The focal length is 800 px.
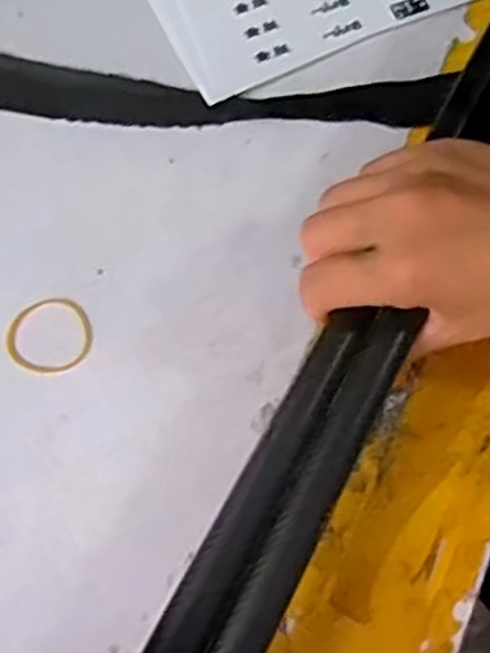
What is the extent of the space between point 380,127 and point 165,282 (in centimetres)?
13.6

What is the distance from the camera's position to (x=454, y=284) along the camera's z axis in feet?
0.93

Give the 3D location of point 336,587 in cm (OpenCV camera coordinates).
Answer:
(3.9, 11.0, 34.1)

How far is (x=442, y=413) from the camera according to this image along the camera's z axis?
36.1 cm

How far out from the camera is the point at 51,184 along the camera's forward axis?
42.6 cm

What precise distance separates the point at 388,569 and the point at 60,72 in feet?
1.03

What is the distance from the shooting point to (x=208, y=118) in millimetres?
428

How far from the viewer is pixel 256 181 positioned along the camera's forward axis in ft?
1.36

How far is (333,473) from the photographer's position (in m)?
0.32

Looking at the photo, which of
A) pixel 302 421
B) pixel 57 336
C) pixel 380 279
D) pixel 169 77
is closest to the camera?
pixel 380 279

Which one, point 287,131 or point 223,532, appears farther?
point 287,131

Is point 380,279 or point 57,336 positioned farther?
point 57,336

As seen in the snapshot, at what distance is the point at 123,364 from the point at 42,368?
0.04 metres

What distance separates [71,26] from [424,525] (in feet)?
1.10

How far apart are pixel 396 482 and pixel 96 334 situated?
0.16 m

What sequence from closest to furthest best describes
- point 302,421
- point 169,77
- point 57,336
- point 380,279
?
point 380,279, point 302,421, point 57,336, point 169,77

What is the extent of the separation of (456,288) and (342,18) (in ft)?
0.73

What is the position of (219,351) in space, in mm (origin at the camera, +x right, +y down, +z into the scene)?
(-12, 12, 382)

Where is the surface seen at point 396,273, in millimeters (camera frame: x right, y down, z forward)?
(55, -19, 287)

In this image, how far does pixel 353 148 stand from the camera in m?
0.41

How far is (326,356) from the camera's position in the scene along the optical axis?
0.33 m

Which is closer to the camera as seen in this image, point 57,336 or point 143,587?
point 143,587

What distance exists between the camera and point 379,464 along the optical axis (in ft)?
1.17
